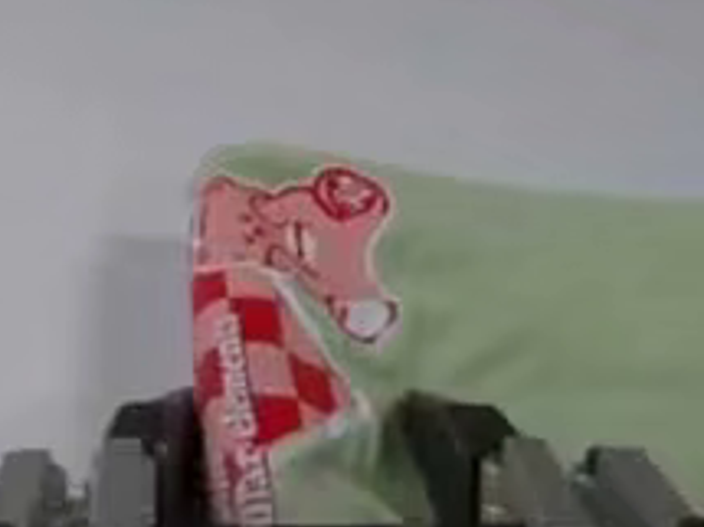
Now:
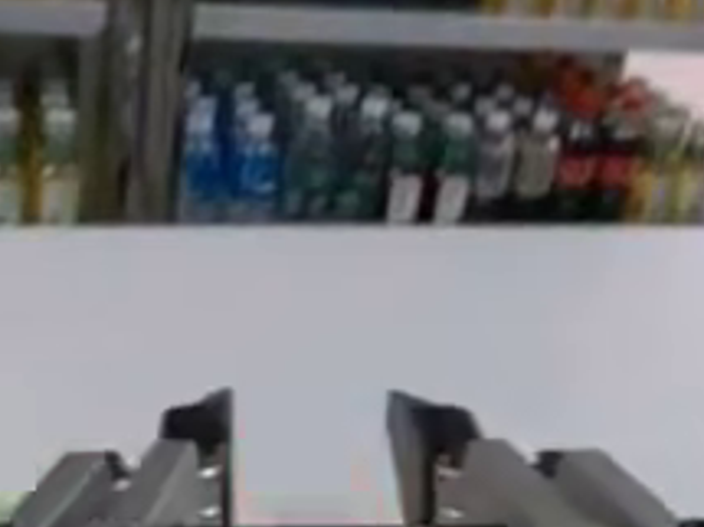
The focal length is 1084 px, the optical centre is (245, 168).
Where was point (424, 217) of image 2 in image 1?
out of view
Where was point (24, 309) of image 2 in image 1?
out of view
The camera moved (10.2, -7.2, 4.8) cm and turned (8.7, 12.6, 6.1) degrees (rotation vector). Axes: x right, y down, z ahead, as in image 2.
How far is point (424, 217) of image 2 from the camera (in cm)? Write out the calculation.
Same point in image 1: out of view, so can't triangulate
Depth by eye ≈ 156.1 cm
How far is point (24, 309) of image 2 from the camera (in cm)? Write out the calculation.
Same point in image 1: out of view, so can't triangulate
Depth by eye ≈ 46.4 cm
